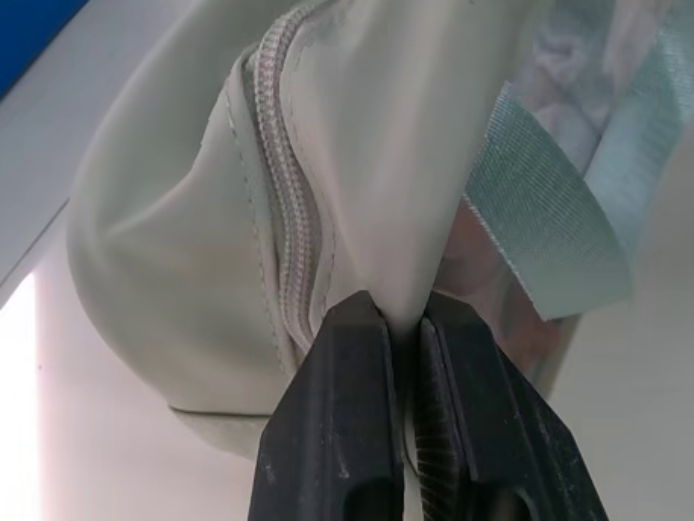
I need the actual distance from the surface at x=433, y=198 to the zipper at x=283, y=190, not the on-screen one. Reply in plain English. That's roughly 2.6 centimetres.
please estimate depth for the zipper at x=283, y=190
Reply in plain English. The depth is 9.8 centimetres.
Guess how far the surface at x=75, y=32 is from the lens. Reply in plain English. About 40.6 centimetres.
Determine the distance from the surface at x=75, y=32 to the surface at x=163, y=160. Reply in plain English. About 36.1 centimetres.
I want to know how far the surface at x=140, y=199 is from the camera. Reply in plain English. It's 10.8 centimetres away.
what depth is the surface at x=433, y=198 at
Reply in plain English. About 8.4 centimetres from the camera.
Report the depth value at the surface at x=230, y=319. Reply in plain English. 11.4 centimetres or so.
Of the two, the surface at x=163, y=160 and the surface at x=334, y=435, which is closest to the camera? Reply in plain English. I'd say the surface at x=334, y=435.
